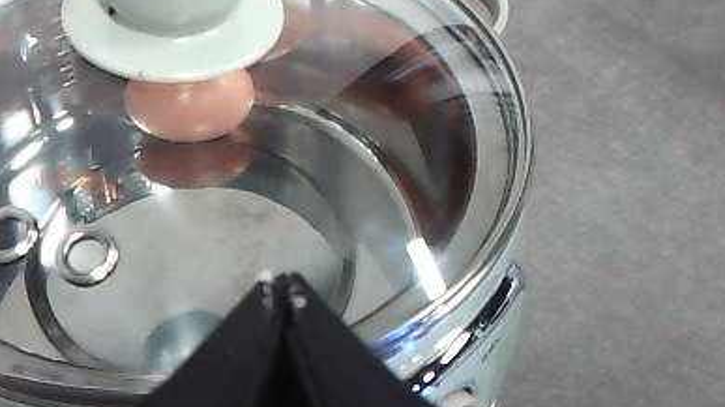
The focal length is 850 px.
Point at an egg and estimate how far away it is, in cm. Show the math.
Location: (178, 111)
Opposite edges: (130, 115), (251, 102)
Size in pixels = √((251 - 130)² + (115 - 102)²) = 122 px
Actual size ≈ 4.2 cm
Depth = focal length · actual size / size in pixels = 850 · 4.2 / 122 = 29.3 cm
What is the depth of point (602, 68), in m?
0.525
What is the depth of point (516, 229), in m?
0.254
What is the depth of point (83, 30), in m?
0.261
